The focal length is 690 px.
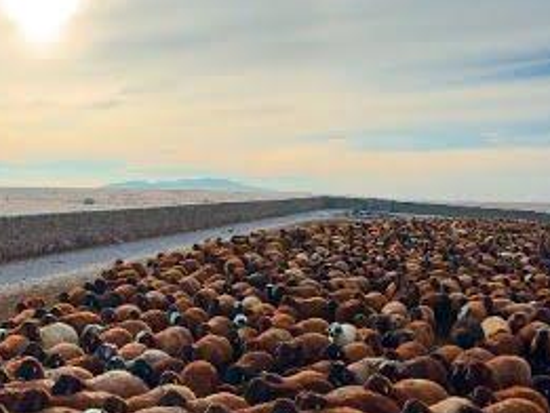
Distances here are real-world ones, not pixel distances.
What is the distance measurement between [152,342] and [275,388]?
3.59 metres

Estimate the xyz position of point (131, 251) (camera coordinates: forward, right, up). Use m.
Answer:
(37.92, -7.97, -2.47)

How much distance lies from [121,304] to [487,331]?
8.46 metres

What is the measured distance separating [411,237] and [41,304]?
2566cm

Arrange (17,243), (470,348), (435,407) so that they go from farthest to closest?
(17,243) > (470,348) > (435,407)

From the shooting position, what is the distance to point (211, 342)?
13.1 meters

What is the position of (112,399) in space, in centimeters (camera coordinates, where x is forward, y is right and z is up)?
(927, -225, -270)

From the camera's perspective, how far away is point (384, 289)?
20.8 meters

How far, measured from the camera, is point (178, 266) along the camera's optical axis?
22.3 metres

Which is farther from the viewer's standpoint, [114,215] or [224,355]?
[114,215]

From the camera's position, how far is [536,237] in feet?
141

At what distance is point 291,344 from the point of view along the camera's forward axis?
13.0 m

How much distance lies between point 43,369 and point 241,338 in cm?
426

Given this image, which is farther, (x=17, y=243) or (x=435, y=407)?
(x=17, y=243)

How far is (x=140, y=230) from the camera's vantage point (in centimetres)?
4553

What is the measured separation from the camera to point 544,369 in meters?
14.5

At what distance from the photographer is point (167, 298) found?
55.4 feet

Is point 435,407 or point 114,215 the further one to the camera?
point 114,215

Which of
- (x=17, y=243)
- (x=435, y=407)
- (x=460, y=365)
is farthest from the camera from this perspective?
(x=17, y=243)

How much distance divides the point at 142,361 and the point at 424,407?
14.9 ft

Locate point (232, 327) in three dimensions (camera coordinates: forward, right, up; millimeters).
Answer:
(14821, -908, -2601)

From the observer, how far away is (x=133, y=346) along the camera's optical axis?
12227 mm

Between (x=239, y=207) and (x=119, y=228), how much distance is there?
81.3 ft
